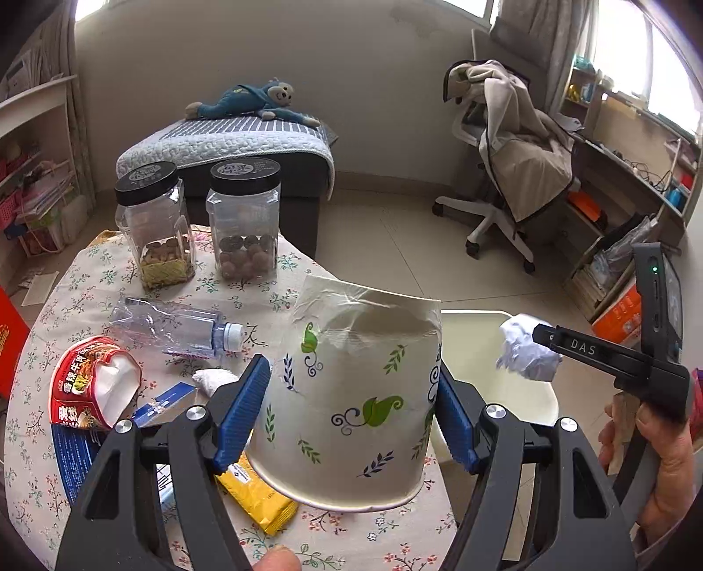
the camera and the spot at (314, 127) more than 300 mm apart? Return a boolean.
true
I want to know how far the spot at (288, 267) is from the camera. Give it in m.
0.412 m
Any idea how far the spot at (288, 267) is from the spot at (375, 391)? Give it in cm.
34.7 cm
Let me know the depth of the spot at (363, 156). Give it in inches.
45.7 in
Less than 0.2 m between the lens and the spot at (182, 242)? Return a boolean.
false
